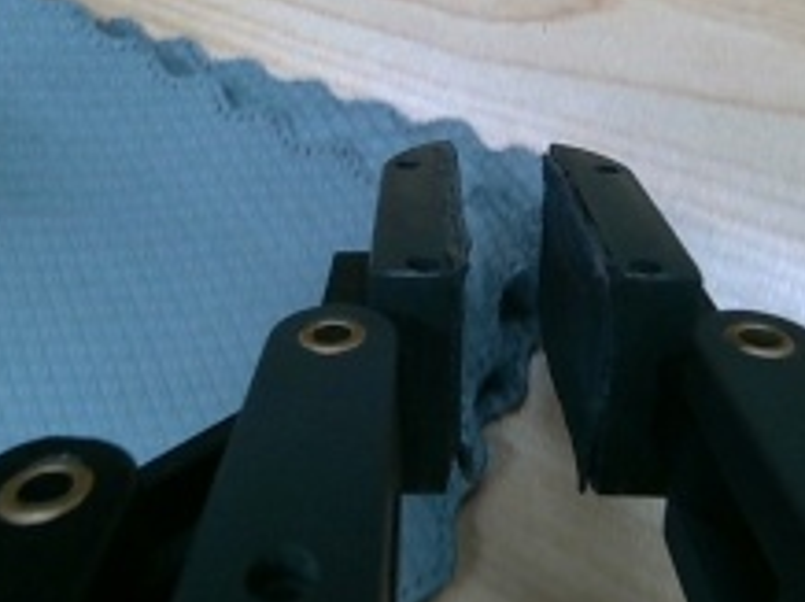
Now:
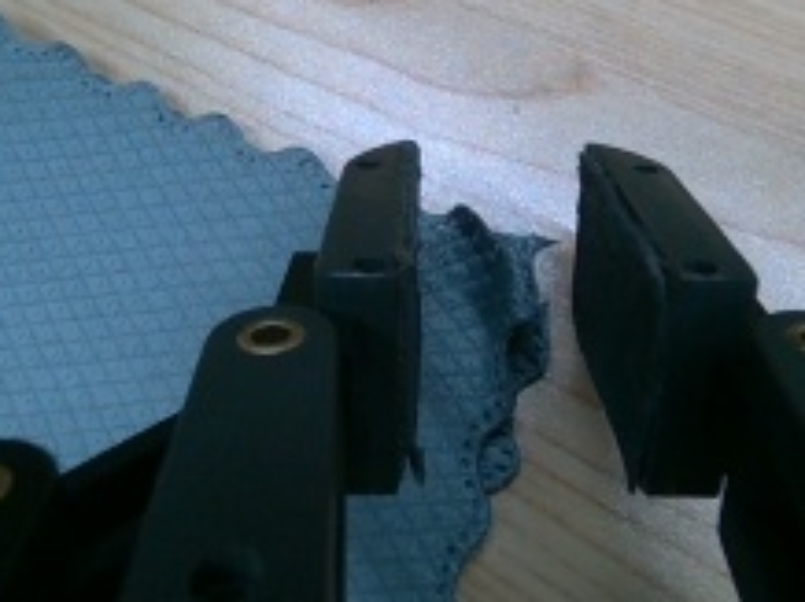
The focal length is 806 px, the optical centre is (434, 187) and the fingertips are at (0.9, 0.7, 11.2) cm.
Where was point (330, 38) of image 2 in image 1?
out of view
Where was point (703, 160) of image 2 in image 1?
[712, 54]
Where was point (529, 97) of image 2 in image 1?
[555, 18]
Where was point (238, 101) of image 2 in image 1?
[303, 47]
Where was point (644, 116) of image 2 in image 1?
[656, 24]
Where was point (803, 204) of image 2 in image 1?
out of view
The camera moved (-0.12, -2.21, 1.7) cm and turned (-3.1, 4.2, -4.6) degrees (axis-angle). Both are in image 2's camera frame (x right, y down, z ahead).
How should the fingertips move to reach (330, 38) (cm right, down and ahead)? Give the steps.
Same point in image 1: out of view, so can't triangulate
Estimated depth ≈ 13.0 cm
Right of the camera = (x - centre x) · depth / focal length = (330 - 434) · 13.0 / 806 = -1.7 cm
Down from the camera = (y - centre y) · depth / focal length = (38 - 187) · 13.0 / 806 = -2.4 cm
From the fingertips = (right, down, depth) - fingertips = (-1.7, -2.4, 13.0) - (0.9, 0.7, 11.2) = (-2.6, -3.1, 1.8) cm
If I closed now, would that point be between the fingertips? no
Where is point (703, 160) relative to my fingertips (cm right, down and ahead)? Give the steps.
Same point in image 1: (712, 54)
Lens distortion: small
With the camera's turn undone = (712, 54) rotated by (3.1, -4.2, 4.6) degrees = (661, 33)
Shift in y = 33 - 160 = -127 px
Pixels from centre = 33 - 187 = -154 px
Depth = (focal length · move down - pixels from centre · move ahead) / shift = (806 · (-2.21) - (-154) · 1.7) / (-127) = (-1781.26 - (-261.8)) / (-127) = -1519.46 / (-127) = 12.0 cm
Right of the camera = (x - centre x) · depth / focal length = (703 - 434) · 12.0 / 806 = 4.0 cm
Down from the camera = (y - centre y) · depth / focal length = (160 - 187) · 12.0 / 806 = -0.4 cm
From the fingertips = (right, down, depth) - fingertips = (4.0, -0.4, 12.0) - (0.9, 0.7, 11.2) = (3.1, -1.1, 0.8) cm
If I closed now, would that point be between the fingertips? maybe
